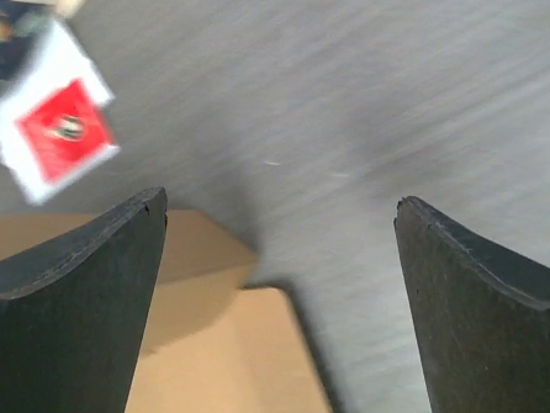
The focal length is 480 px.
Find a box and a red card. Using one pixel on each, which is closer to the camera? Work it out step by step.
Box: at (225, 372), depth ≈ 33.8 cm
Red card: at (65, 130), depth ≈ 40.6 cm
Comparison: 33.8 < 40.6
Answer: box
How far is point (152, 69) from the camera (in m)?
0.38
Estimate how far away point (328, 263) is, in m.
0.32
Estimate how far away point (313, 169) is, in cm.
32.3
